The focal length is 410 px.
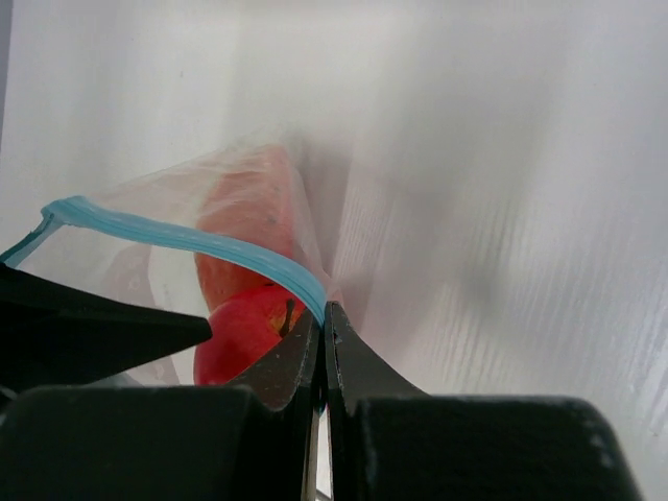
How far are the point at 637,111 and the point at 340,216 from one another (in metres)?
0.165

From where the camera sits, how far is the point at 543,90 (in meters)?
0.207

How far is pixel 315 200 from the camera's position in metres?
0.281

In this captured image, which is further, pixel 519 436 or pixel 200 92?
pixel 200 92

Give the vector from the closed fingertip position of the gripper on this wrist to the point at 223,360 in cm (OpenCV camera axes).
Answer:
(-4.7, 2.9, 4.0)

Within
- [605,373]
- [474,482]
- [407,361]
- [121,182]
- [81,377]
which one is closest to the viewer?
[474,482]

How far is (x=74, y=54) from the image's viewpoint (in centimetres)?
44.4

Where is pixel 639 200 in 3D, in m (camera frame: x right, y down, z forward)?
(0.141, -0.025, 0.187)

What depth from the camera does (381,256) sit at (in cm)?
25.6

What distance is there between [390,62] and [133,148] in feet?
0.877

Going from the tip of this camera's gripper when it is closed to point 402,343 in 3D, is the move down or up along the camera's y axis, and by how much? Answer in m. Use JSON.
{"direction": "down", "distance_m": 0.035}

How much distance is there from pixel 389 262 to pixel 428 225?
33 millimetres

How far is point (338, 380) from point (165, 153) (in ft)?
1.121

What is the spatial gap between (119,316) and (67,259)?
376 mm

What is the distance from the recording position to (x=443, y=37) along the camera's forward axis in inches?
9.20

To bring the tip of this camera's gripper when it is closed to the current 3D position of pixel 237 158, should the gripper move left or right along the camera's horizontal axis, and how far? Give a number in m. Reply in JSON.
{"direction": "left", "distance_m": 0.071}

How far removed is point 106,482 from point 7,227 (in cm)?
66.0

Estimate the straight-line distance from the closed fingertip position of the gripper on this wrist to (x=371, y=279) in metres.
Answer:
0.115

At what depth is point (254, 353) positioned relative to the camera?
18.8 centimetres

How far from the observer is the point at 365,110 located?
26.0cm

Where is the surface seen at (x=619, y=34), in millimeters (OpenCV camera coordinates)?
(134, -103, 190)

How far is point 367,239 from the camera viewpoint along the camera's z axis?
26.1 cm

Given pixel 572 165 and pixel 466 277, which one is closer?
pixel 572 165

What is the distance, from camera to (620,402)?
192 millimetres

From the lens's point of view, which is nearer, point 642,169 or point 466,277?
point 642,169

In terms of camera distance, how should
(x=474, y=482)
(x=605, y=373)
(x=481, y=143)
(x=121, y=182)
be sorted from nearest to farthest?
1. (x=474, y=482)
2. (x=605, y=373)
3. (x=481, y=143)
4. (x=121, y=182)

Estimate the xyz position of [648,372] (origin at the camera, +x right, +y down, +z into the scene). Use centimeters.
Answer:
(14.5, 5.4, 18.6)
